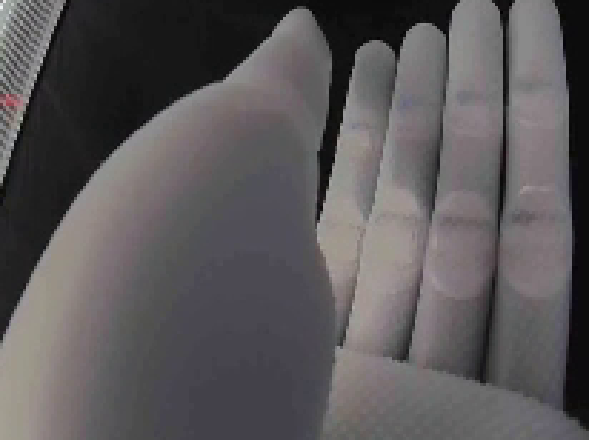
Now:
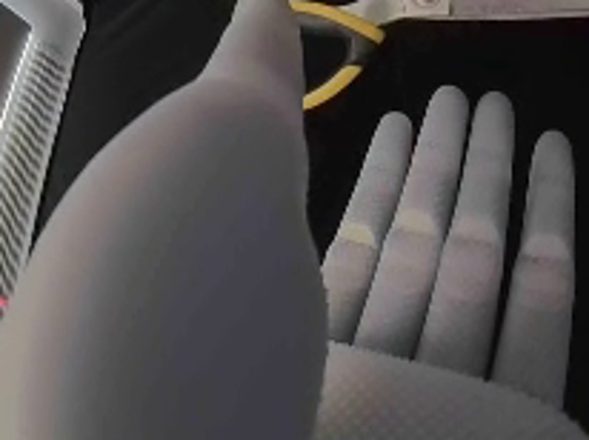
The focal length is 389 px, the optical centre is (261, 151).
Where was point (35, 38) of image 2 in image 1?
out of view
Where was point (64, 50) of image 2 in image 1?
out of view
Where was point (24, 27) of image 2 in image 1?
out of view
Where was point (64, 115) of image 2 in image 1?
out of view
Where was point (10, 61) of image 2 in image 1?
out of view
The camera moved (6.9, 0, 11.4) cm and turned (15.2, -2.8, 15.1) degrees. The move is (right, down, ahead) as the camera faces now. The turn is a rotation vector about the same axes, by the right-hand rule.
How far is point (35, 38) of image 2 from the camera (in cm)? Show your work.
Same point in image 1: out of view, so can't triangulate
Estimated depth: about 128.3 cm
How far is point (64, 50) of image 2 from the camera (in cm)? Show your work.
Same point in image 1: out of view, so can't triangulate
Estimated depth: about 137.2 cm
